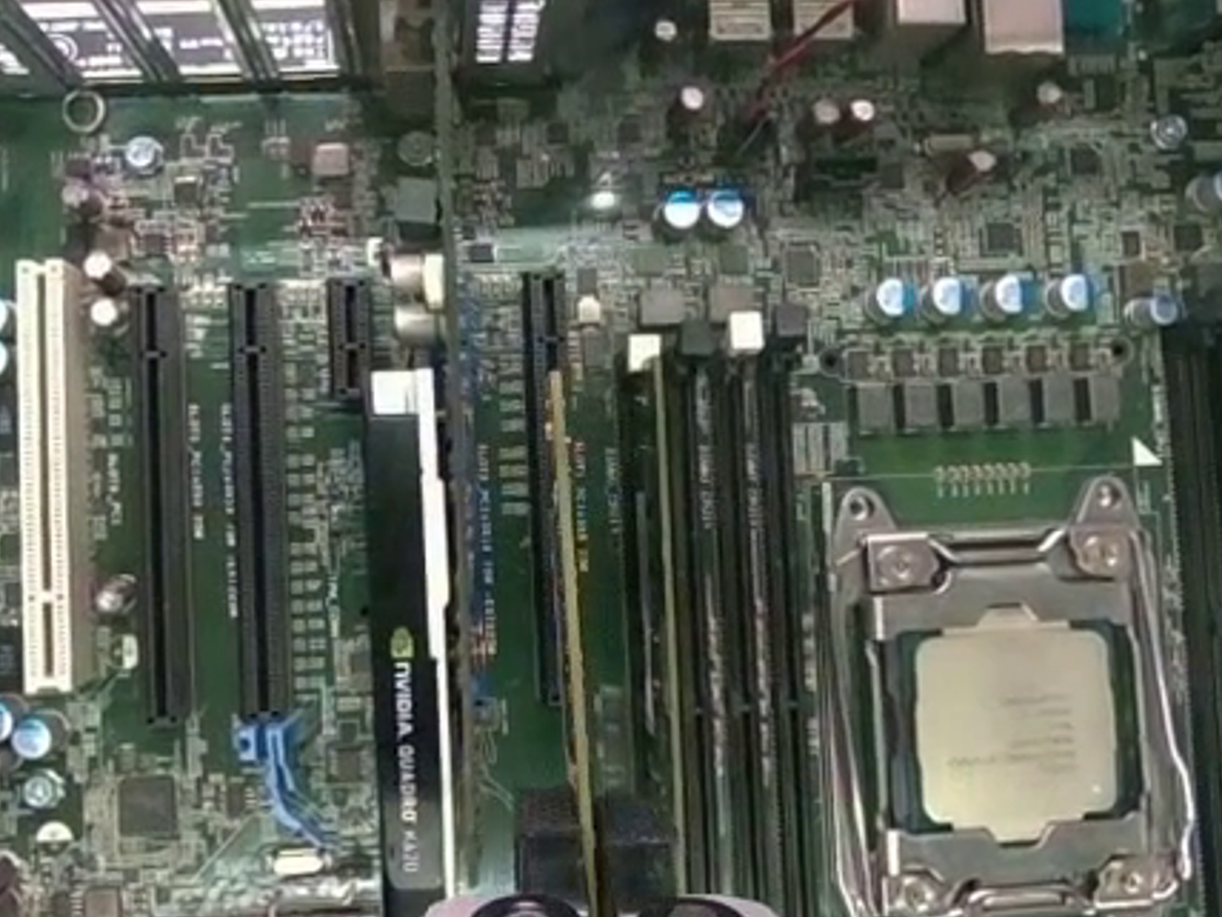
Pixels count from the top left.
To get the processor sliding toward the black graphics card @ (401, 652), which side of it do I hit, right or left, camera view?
right
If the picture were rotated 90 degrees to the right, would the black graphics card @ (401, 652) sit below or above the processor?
above
